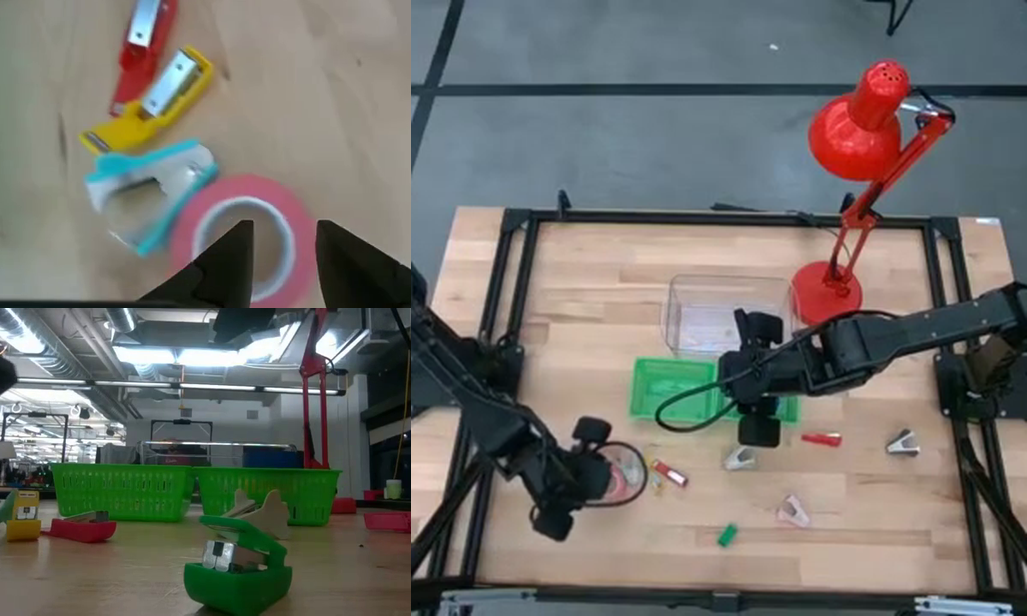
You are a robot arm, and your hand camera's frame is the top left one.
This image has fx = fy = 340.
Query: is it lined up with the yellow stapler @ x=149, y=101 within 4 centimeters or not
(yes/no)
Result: No.
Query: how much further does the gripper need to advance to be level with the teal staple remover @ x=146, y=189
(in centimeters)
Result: 6.3
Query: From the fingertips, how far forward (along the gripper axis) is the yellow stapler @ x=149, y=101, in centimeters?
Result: 7.3
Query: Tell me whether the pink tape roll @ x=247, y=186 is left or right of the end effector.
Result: left
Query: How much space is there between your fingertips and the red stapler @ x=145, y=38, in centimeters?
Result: 12.6
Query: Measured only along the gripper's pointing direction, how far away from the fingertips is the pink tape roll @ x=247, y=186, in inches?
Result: 2.2
